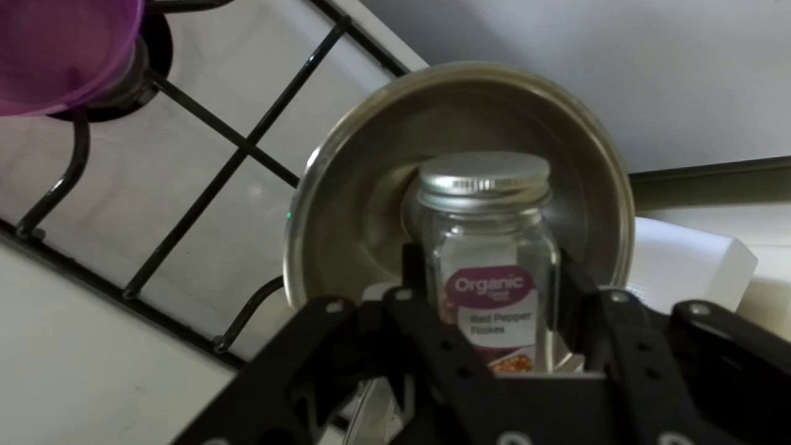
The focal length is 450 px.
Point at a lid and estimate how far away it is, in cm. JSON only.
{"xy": [484, 175], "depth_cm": 13.5}
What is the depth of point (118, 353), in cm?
26.6
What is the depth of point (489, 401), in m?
0.078
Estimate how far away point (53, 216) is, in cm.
27.0
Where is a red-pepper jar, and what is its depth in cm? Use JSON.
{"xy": [484, 247], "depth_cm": 13.8}
